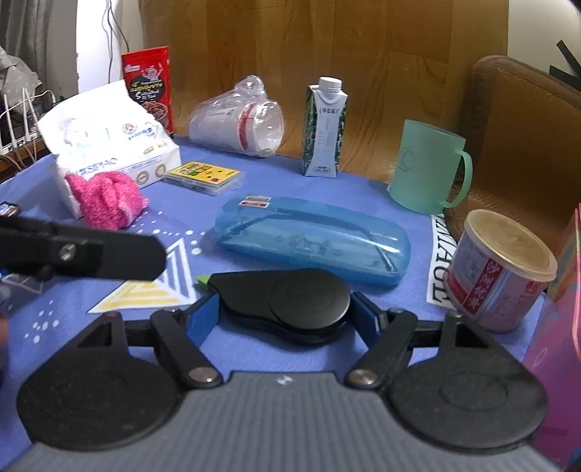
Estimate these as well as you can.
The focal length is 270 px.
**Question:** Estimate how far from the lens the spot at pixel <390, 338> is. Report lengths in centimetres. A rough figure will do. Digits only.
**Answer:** 7

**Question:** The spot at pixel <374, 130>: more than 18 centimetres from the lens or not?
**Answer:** yes

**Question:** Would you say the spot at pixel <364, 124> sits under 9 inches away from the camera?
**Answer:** no

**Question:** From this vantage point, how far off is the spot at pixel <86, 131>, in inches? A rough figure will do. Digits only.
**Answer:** 9

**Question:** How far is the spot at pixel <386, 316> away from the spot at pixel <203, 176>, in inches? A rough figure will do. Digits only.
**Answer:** 10

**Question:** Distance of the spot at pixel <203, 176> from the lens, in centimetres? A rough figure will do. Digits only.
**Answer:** 30

